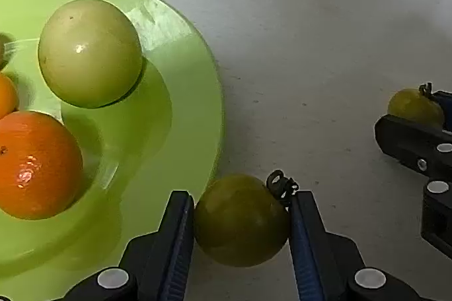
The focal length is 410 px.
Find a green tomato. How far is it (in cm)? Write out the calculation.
Location: (239, 224)
Edge pixels: (204, 251), (271, 194)
Apparent span = √((271 − 204)² + (251 − 194)²) = 88 px
Actual span ≈ 2.5 cm
Distance = focal length × actual span ÷ apparent span = 410 × 2.5 ÷ 88 = 11.6 cm
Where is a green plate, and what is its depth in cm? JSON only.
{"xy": [151, 144], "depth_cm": 16.5}
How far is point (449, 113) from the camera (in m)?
0.176
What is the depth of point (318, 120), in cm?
19.4
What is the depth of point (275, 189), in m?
0.116
